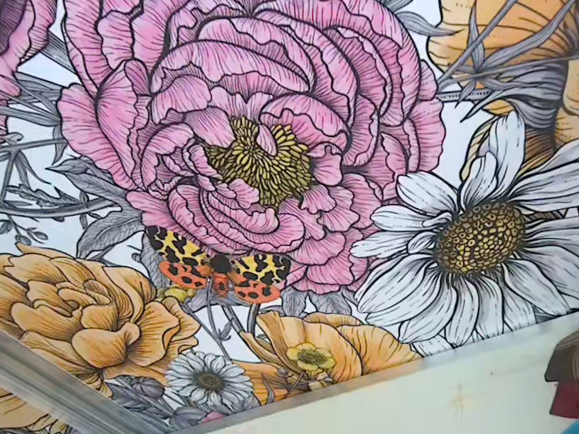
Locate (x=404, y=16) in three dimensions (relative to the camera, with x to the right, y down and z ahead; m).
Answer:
(0.090, -0.142, 0.402)

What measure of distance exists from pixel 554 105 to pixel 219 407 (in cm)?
63.3

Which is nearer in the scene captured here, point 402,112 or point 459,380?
point 402,112

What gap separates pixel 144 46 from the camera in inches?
18.76

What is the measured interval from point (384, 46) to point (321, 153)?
0.112 m

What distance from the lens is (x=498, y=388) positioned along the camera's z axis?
51.2cm

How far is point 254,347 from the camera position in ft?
2.294

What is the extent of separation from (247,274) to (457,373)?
265 mm

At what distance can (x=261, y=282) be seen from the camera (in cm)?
62.0

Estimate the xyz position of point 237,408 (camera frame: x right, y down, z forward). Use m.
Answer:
(-0.074, 0.276, 0.803)

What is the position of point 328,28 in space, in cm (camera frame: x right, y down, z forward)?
(3.4, -13.6, 42.5)

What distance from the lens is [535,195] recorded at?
1.505 ft

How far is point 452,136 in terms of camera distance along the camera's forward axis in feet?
1.468

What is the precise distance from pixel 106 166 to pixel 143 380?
357 millimetres

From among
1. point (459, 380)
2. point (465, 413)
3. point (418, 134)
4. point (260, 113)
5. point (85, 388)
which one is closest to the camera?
point (418, 134)

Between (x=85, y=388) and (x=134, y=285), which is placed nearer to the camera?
(x=134, y=285)

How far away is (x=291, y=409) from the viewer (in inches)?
27.65

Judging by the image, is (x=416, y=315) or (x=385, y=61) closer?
(x=385, y=61)

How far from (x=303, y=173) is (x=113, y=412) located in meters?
0.540

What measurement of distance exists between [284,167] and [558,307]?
337 millimetres

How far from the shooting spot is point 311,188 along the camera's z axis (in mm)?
521

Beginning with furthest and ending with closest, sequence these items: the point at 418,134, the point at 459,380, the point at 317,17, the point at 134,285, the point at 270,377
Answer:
the point at 270,377 → the point at 134,285 → the point at 459,380 → the point at 418,134 → the point at 317,17

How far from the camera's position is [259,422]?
0.729 meters
